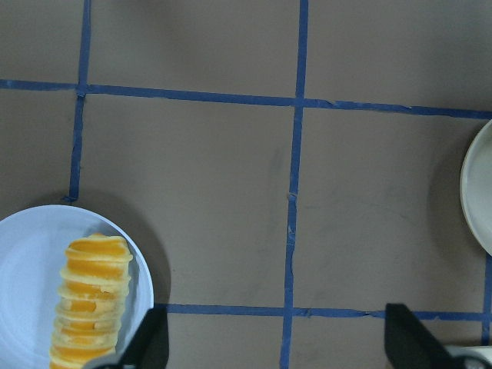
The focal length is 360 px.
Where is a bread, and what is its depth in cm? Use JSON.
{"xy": [88, 315], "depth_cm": 34.1}
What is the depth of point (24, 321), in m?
0.383
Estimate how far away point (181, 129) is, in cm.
39.5
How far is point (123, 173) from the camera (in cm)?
39.1
